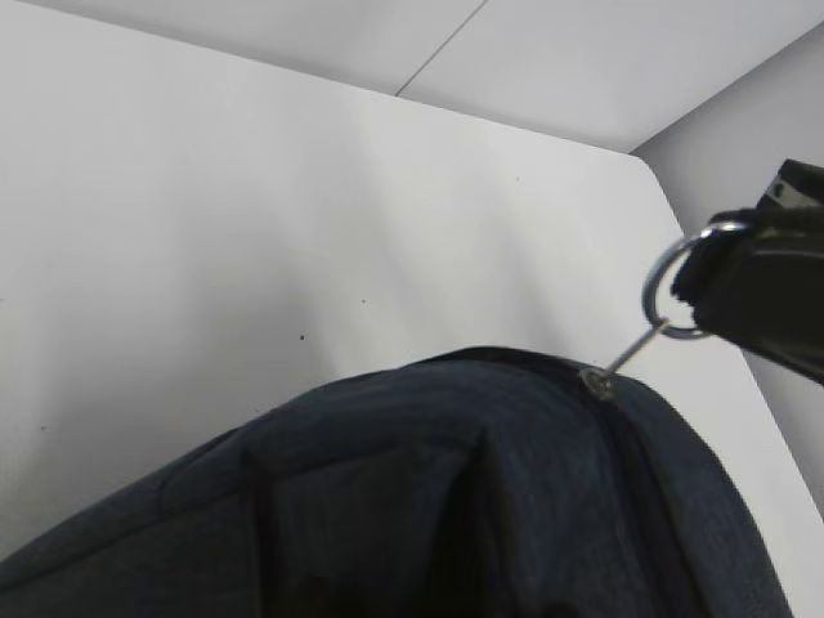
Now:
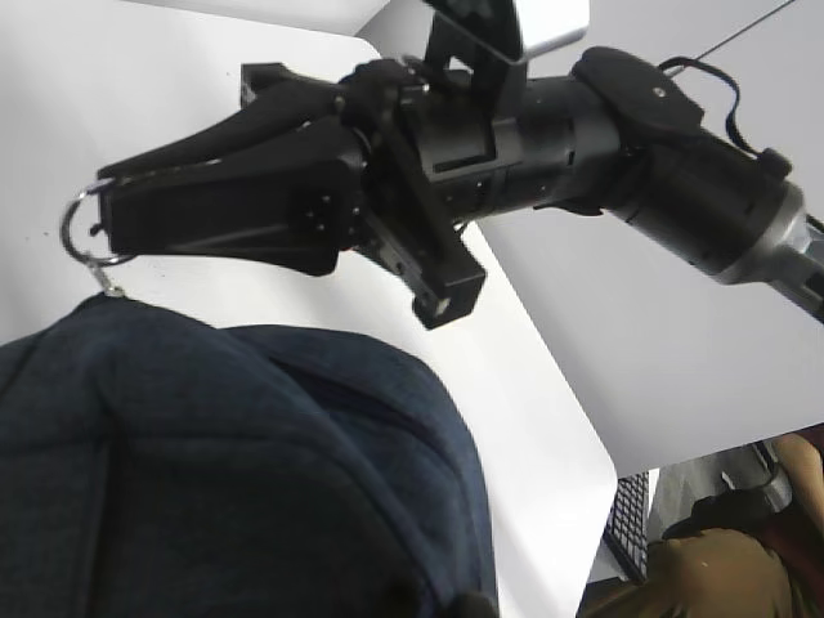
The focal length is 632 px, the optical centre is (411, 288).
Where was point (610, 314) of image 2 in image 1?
out of view
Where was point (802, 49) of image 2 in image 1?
out of view
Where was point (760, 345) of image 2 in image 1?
out of view
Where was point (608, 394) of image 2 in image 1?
out of view
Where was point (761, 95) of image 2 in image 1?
out of view
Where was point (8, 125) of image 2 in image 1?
[335, 202]
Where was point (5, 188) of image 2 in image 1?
[325, 254]
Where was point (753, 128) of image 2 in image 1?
out of view
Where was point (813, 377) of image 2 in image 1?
out of view
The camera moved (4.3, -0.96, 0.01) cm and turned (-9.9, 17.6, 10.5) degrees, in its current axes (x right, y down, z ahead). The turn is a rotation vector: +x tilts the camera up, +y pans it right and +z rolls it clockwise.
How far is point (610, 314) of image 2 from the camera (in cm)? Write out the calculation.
Same point in image 1: out of view, so can't triangulate
Estimated depth ≈ 75.8 cm
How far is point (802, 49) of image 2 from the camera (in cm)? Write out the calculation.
Same point in image 1: out of view, so can't triangulate
Estimated depth ≈ 60.7 cm
